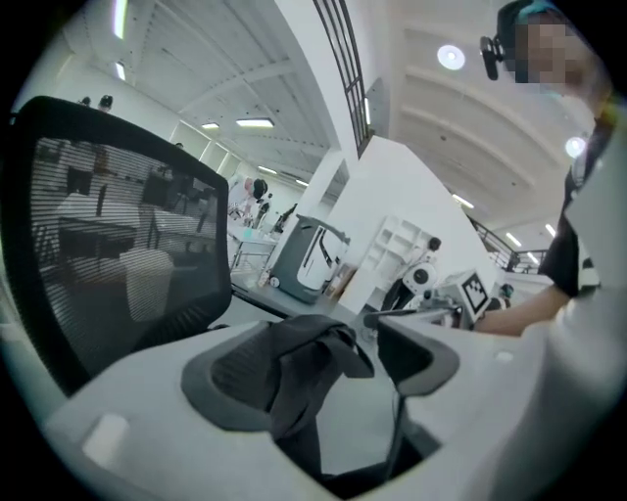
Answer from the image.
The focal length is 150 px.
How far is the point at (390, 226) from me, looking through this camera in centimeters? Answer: 276 cm
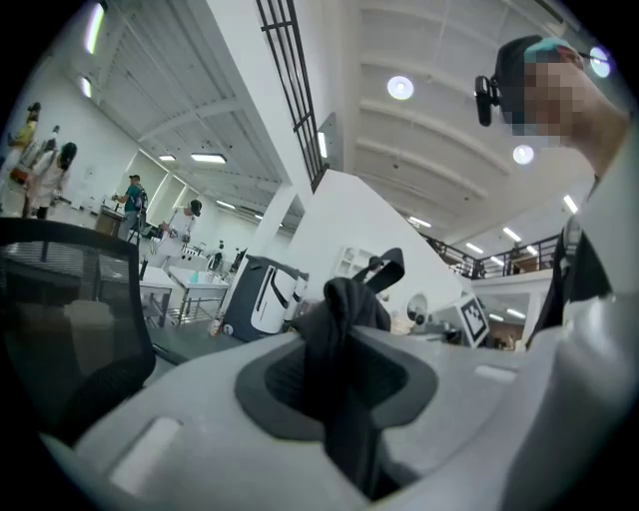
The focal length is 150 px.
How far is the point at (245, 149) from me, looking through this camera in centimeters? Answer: 227 cm
